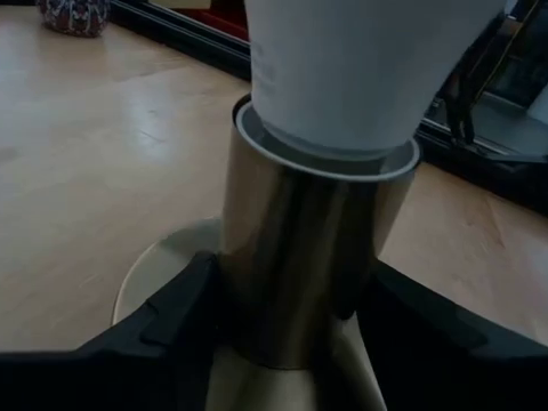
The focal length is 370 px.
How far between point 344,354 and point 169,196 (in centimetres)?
11.6

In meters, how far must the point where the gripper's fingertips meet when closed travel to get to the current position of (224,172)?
0.12

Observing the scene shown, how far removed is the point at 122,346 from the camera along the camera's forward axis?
0.06 metres

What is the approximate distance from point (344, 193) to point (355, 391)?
6.6 centimetres

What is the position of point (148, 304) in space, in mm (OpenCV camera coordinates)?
(-25, 20, 72)

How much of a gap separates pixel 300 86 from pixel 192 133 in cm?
19.8

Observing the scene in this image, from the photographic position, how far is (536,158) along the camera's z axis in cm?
32.9

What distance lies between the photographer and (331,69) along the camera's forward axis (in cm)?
5.9

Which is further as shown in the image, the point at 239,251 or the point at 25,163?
the point at 25,163

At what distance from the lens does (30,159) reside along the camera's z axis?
0.17 metres

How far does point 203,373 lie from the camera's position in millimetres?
80

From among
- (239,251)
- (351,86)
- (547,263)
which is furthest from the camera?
(547,263)

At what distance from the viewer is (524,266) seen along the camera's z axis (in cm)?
25.0

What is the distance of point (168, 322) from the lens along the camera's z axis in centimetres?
6.5

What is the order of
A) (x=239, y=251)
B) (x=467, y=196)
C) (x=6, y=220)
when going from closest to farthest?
(x=239, y=251) → (x=6, y=220) → (x=467, y=196)

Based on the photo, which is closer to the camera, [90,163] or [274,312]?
[274,312]

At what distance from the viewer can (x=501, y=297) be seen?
0.693 feet

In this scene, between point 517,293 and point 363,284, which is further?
point 517,293

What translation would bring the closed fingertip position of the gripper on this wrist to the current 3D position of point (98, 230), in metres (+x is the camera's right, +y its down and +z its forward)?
(-0.077, -0.010, 0.041)

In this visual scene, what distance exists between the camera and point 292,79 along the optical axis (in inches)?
2.48

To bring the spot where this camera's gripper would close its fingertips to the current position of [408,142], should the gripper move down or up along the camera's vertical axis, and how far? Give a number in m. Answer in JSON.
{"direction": "up", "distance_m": 0.033}

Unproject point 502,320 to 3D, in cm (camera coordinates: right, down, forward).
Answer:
(11.7, 5.9, 19.4)

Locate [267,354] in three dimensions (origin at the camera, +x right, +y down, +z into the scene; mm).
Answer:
(-2, 40, 98)

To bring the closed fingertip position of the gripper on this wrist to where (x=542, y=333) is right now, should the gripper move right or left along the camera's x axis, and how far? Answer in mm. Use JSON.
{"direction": "right", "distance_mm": 135}

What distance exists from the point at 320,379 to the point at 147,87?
256mm

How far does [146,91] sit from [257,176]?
24.2cm
